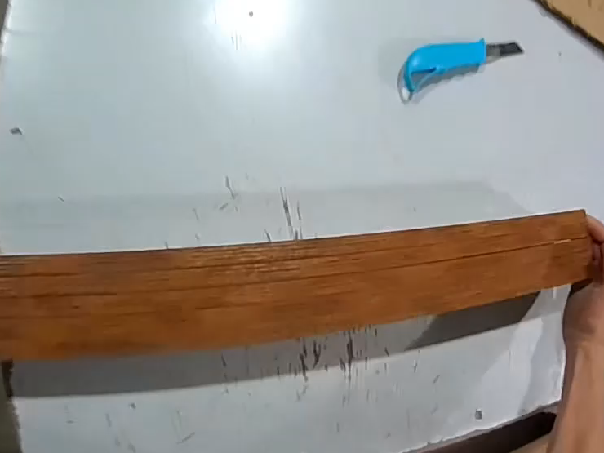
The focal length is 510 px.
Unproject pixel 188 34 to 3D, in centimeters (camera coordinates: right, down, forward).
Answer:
(-11.8, -18.1, 46.2)

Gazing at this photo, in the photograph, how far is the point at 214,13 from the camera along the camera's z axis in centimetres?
46.8

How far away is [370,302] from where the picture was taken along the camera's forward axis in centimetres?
41.4

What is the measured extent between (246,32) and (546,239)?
0.371m

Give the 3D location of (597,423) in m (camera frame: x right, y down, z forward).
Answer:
(0.276, 0.206, 0.411)

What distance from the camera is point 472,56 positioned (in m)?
0.536

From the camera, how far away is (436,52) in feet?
1.713

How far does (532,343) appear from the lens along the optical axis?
0.551 m

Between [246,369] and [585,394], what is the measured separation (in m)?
0.331

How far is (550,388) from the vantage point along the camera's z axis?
0.552m

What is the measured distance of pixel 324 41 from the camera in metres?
0.497

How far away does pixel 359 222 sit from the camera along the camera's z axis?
0.492 meters

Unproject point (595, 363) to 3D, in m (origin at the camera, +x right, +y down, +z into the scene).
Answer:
(0.298, 0.155, 0.455)

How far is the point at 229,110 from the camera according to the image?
458mm
